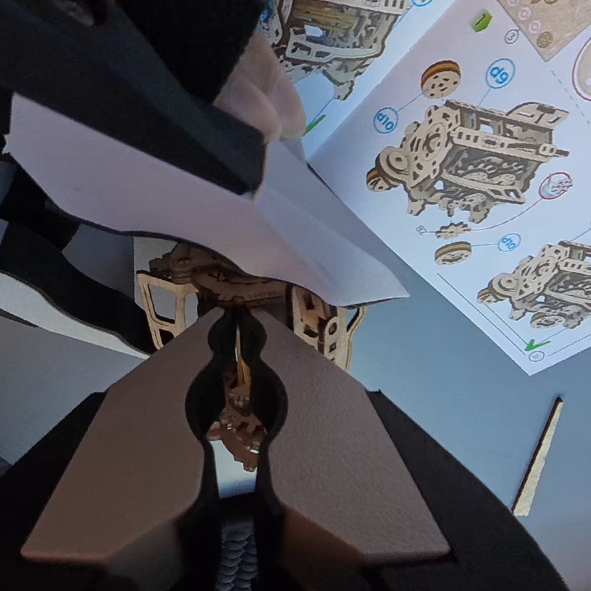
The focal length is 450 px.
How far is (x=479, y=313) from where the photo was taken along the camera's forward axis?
215 mm

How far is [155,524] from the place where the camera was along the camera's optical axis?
2.46 inches

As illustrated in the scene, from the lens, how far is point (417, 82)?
165 millimetres

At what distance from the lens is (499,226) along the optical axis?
0.191 meters

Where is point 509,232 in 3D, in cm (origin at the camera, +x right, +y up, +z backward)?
(8.1, 2.2, -19.3)

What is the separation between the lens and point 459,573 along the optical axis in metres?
0.061

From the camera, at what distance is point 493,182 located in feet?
0.594

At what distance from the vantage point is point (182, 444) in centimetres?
7.8

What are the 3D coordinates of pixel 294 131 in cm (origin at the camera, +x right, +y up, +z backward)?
(-0.2, 3.8, -11.4)

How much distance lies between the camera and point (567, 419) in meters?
0.248

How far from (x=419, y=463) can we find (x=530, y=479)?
0.239 m

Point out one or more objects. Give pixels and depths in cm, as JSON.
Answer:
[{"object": "thin wooden strip", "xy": [538, 456], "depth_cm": 26.2}, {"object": "sheet", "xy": [515, 41], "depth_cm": 15.7}]
